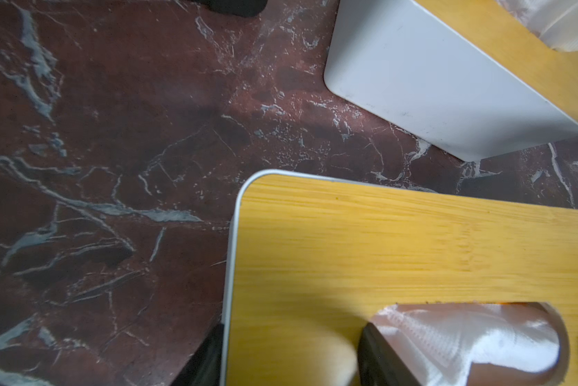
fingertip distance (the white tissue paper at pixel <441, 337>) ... 64 mm
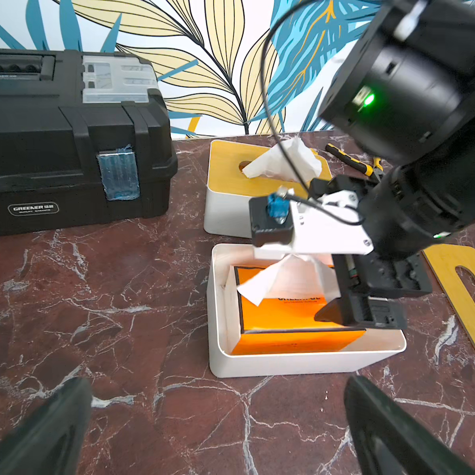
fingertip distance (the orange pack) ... 206 mm
